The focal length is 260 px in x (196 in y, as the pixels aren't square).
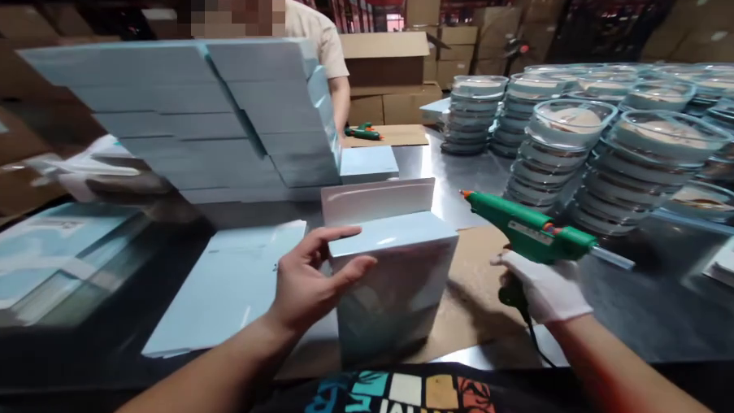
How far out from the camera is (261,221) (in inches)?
35.36

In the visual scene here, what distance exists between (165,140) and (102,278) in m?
0.403

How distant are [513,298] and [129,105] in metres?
0.759

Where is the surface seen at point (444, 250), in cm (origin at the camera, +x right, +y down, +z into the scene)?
(8.6, 6.4, 28.3)

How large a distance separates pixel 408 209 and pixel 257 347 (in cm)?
22.6

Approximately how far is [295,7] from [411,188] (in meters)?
0.915

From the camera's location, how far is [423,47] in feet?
5.443

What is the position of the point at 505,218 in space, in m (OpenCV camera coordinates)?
(0.176, 0.020, 0.312)

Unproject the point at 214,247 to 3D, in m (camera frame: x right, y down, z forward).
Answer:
(-0.329, 0.116, 0.622)

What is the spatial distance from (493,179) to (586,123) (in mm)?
419

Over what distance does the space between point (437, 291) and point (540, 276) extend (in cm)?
12.0

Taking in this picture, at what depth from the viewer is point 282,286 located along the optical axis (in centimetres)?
26.4

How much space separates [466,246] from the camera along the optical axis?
1.757ft

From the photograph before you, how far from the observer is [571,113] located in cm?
41.4

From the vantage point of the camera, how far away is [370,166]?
2.099 ft

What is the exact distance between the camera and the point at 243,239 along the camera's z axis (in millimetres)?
623

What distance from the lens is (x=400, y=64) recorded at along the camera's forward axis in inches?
72.93

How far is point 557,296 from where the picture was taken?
0.264m
